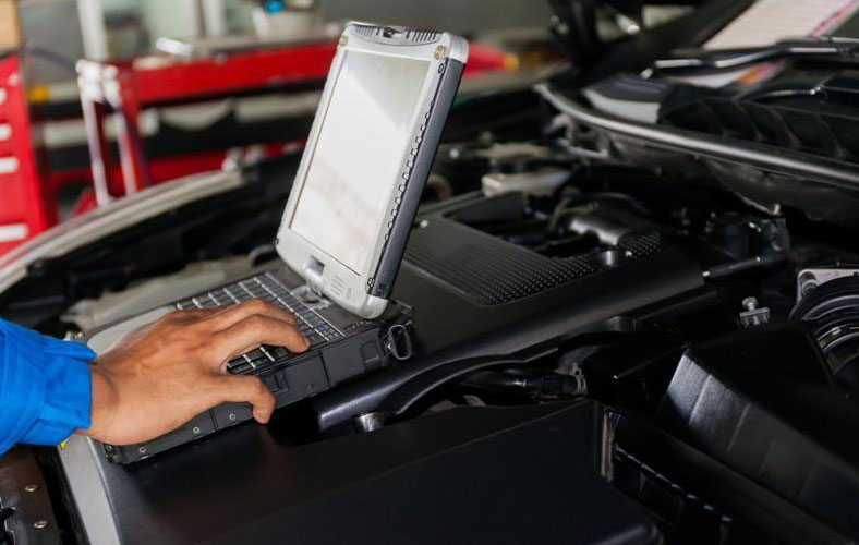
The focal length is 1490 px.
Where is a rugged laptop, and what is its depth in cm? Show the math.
Location: (340, 223)
Endpoints: (141, 459), (435, 34)
Size in pixels = √((435 − 141)² + (459 − 34)²) = 517 px
Real size ≈ 36.9 cm
Depth = focal length × real size ÷ size in pixels = 1490 × 36.9 ÷ 517 = 106.3 cm
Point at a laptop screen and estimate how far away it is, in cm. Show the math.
Location: (360, 156)
Endpoints: (331, 256), (388, 56)
Size in pixels = √((388 − 331)² + (256 − 56)²) = 208 px
Real size ≈ 15.4 cm
Depth = focal length × real size ÷ size in pixels = 1490 × 15.4 ÷ 208 = 110.3 cm
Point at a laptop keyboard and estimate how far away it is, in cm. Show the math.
Location: (274, 297)
Endpoints: (180, 301), (341, 336)
Size in pixels = √((341 − 180)² + (336 − 301)²) = 165 px
Real size ≈ 12.5 cm
Depth = focal length × real size ÷ size in pixels = 1490 × 12.5 ÷ 165 = 112.9 cm
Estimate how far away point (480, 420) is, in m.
0.963
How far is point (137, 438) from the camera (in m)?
0.961
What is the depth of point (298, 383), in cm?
101.5
